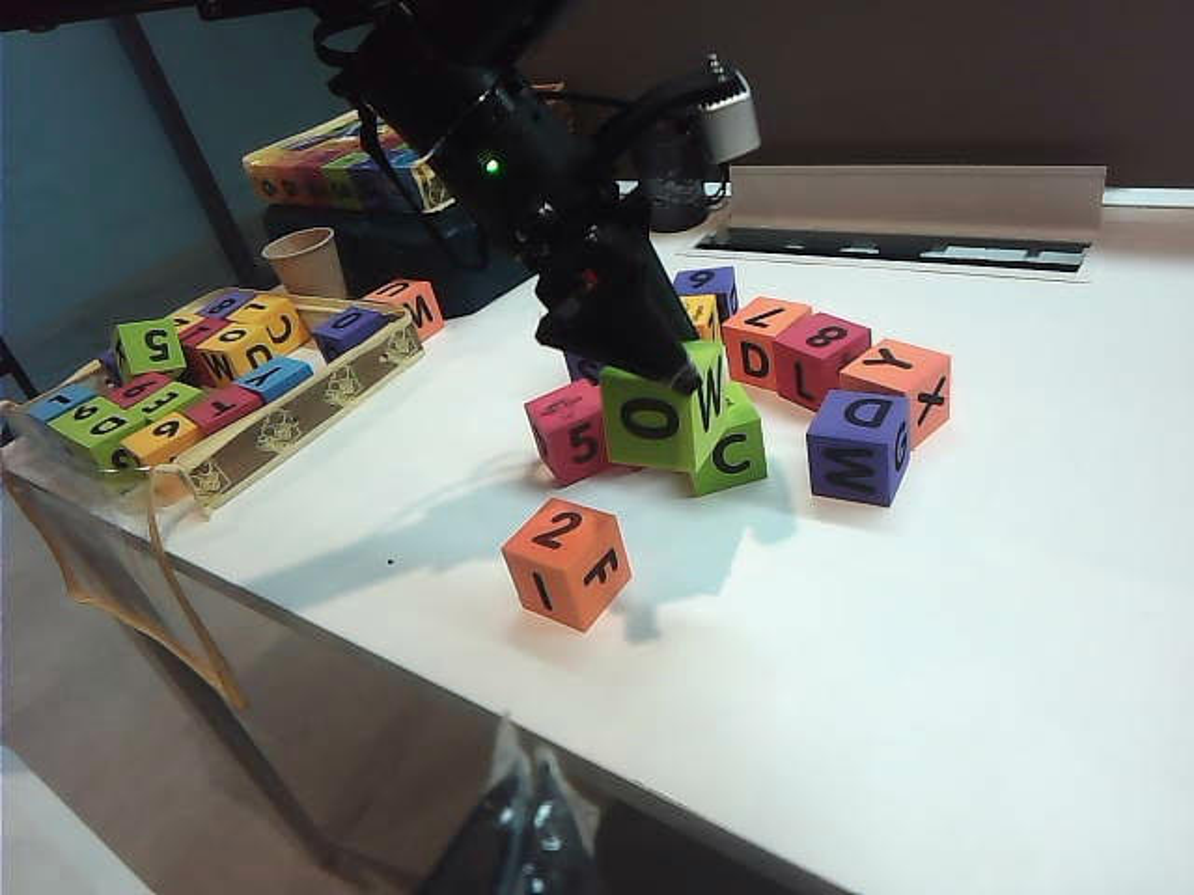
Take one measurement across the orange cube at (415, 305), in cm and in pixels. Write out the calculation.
Physical size ≈ 6.8 cm
Edges: (388, 284), (443, 326)
Size in the image = √((443 − 388)² + (326 − 284)²) = 69 px
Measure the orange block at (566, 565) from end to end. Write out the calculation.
Physical size ≈ 8.0 cm
Edges: (525, 607), (615, 517)
Size in the image = √((615 − 525)² + (607 − 517)²) = 127 px
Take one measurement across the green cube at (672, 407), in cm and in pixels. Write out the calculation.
Physical size ≈ 6.4 cm
Edges: (603, 407), (724, 407)
Size in the image = 724 − 603 = 121 px
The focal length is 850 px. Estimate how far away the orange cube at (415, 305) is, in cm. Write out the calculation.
Distance from the camera = focal length × physical size ÷ size in the image = 850 × 6.8 ÷ 69 = 83.8 cm
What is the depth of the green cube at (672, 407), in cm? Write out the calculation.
Distance from the camera = focal length × physical size ÷ size in the image = 850 × 6.4 ÷ 121 = 45.0 cm
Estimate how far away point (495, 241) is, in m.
0.379
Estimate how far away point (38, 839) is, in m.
0.459
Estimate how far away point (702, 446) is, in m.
0.428
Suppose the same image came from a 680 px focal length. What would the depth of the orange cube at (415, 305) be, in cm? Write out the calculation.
Distance from the camera = focal length × physical size ÷ size in the image = 680 × 6.8 ÷ 69 = 67.0 cm
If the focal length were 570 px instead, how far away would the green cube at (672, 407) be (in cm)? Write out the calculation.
Distance from the camera = focal length × physical size ÷ size in the image = 570 × 6.4 ÷ 121 = 30.1 cm
